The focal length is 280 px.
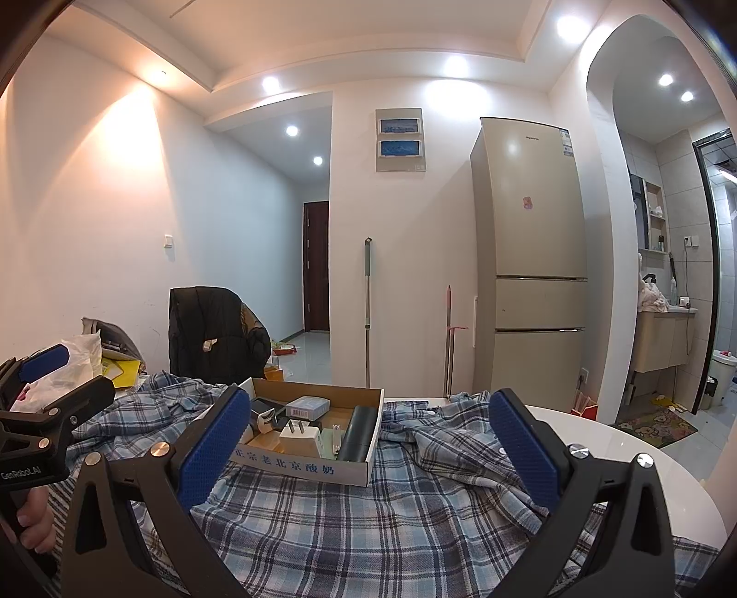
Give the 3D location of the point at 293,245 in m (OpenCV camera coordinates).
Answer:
(-1.149, -0.961, 4.226)

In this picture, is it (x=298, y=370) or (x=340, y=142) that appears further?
(x=298, y=370)

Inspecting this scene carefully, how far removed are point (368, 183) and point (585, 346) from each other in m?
1.745

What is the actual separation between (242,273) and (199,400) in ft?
8.878

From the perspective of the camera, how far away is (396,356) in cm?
176.7

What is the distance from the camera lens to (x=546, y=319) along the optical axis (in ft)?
3.781

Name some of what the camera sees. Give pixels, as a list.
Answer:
- round white table (688, 493)

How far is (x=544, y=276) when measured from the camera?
44.60 inches

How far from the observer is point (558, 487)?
53 mm

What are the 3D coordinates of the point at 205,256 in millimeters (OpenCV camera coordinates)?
(-1454, -454, 2226)

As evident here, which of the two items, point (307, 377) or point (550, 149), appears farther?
point (307, 377)

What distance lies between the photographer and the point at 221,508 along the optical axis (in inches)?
7.92

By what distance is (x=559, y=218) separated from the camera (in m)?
1.080

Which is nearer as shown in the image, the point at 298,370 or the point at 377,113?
the point at 377,113

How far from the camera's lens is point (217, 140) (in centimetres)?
213.0

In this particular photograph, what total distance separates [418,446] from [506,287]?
1072 mm

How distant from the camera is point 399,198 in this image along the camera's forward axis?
1.690 metres

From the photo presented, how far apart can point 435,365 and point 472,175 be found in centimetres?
124.6
